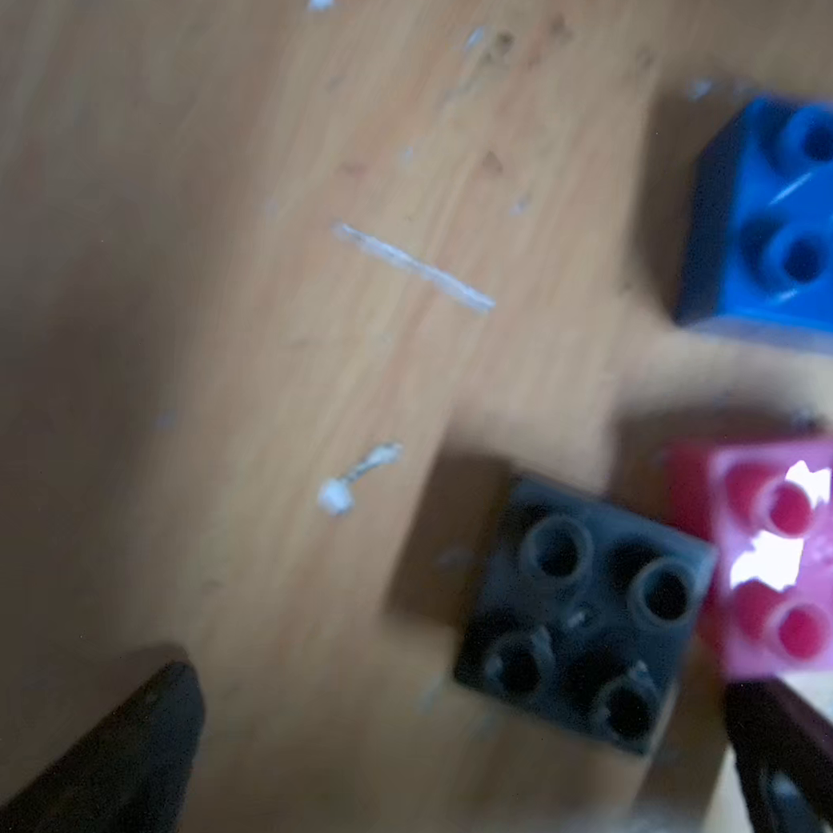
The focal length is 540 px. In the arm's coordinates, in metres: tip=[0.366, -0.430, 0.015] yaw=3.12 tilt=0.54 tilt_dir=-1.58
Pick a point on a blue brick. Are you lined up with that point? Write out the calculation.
Blue brick: at (818, 222)
Where the gripper would land: (450, 686)
Gap right in the picture ≈ 0.055 m
Gap up in the picture ≈ 0.071 m
Picture right, in the arm's axes = (cos(yaw), sin(yaw)) = (cos(3.12), sin(3.12)) = (-1.000, 0.022)
Picture up, in the arm's axes = (-sin(yaw), cos(yaw)) = (-0.022, -1.000)
Move = gap right × picture right + gap up × picture up = 0.055 × (-1.000, 0.022) + 0.071 × (-0.022, -1.000) = (-0.057, -0.070) m
New position = tip + move = (0.366, -0.430) + (-0.057, -0.070) = (0.309, -0.500) m
Length of the move = √((-0.057)² + (-0.070)²) = 0.090 m
Lined up (within 0.02 m)? 0.090 ≥ 0.02, so no
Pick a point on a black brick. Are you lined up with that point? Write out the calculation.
Black brick: at (578, 611)
Where the gripper would land: (450, 686)
Gap right in the picture ≈ 0.020 m
Gap up in the picture ≈ 0.017 m
Picture right, in the arm's axes = (cos(yaw), sin(yaw)) = (cos(3.12), sin(3.12)) = (-1.000, 0.022)
Picture up, in the arm's axes = (-sin(yaw), cos(yaw)) = (-0.022, -1.000)
Move = gap right × picture right + gap up × picture up = 0.020 × (-1.000, 0.022) + 0.017 × (-0.022, -1.000) = (-0.020, -0.017) m
New position = tip + move = (0.366, -0.430) + (-0.020, -0.017) = (0.346, -0.447) m
Length of the move = √((-0.020)² + (-0.017)²) = 0.026 m
Lined up (within 0.02 m)? 0.026 ≥ 0.02, so no
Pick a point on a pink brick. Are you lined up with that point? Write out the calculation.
Pink brick: at (829, 554)
Where the gripper would land: (450, 686)
Gap right in the picture ≈ 0.056 m
Gap up in the picture ≈ 0.025 m
Picture right, in the arm's axes = (cos(yaw), sin(yaw)) = (cos(3.12), sin(3.12)) = (-1.000, 0.022)
Picture up, in the arm's axes = (-sin(yaw), cos(yaw)) = (-0.022, -1.000)
Move = gap right × picture right + gap up × picture up = 0.056 × (-1.000, 0.022) + 0.025 × (-0.022, -1.000) = (-0.057, -0.024) m
New position = tip + move = (0.366, -0.430) + (-0.057, -0.024) = (0.309, -0.454) m
Length of the move = √((-0.057)² + (-0.024)²) = 0.062 m
Lined up (within 0.02 m)? 0.062 ≥ 0.02, so no
